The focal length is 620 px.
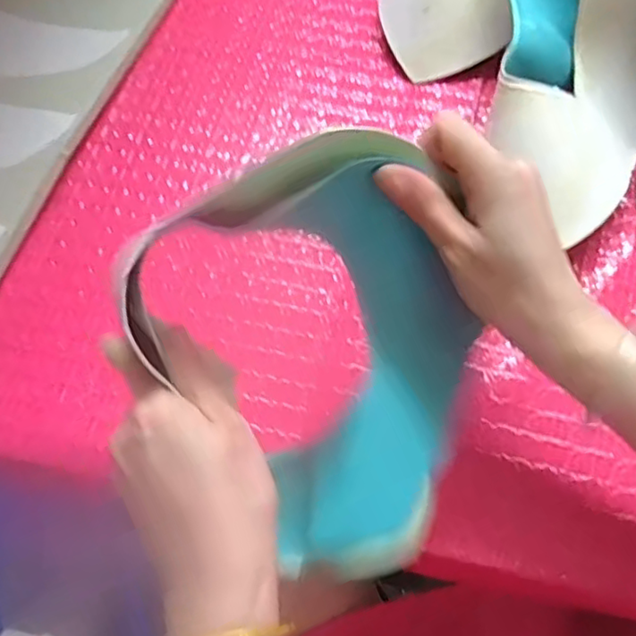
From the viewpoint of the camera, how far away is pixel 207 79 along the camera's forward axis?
50.4 centimetres

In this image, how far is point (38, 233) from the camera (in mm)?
452

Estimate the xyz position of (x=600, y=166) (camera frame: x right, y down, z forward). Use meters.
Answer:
(0.187, -0.098, 0.406)

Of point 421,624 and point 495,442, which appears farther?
point 421,624

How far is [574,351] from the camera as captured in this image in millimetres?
265

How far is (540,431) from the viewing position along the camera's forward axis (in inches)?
14.05

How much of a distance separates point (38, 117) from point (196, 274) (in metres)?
0.165

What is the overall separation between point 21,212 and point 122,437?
0.246 meters

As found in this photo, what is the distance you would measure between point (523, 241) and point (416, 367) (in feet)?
0.264

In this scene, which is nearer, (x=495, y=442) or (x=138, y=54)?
(x=495, y=442)

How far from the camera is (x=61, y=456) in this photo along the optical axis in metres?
0.378

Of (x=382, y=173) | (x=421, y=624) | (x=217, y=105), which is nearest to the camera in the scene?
(x=382, y=173)

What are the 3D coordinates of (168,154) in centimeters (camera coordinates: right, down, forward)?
(-10.5, -11.5, 47.8)

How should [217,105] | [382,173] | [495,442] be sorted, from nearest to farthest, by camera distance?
1. [382,173]
2. [495,442]
3. [217,105]

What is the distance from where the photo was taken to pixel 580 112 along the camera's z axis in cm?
41.0

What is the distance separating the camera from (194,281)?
0.427 m

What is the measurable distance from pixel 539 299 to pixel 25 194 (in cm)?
35.2

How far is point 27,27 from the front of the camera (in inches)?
20.26

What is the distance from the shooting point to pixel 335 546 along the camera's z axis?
29.0cm

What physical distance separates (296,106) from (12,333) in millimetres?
253

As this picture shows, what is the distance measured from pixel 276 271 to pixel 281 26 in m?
0.222

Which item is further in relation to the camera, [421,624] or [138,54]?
[138,54]

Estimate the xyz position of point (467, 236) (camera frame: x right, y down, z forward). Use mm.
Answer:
(66, -34, 271)
